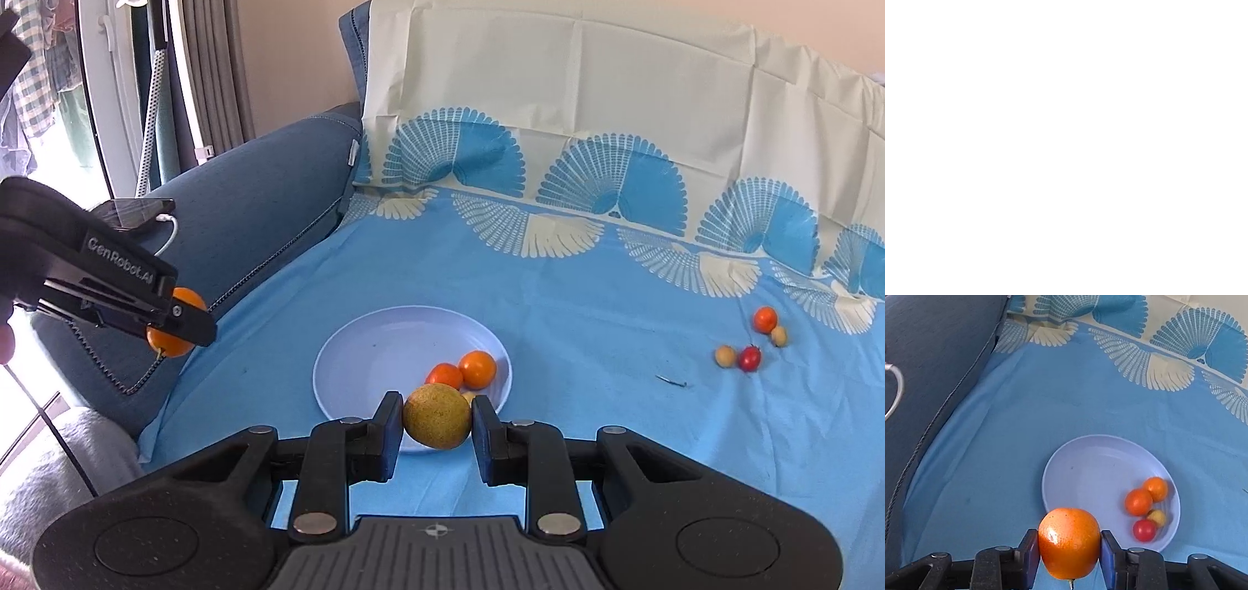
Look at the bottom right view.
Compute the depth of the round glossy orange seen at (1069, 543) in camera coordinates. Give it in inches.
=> About 4.8 in.
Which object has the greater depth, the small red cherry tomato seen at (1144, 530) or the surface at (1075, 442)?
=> The surface at (1075, 442) is the farther one.
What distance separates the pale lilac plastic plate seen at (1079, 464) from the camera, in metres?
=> It's about 0.415 m away.
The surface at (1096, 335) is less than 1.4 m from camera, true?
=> Yes.
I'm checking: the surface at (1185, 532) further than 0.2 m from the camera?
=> Yes.
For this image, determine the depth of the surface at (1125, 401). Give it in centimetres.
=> Roughly 52.6 cm.
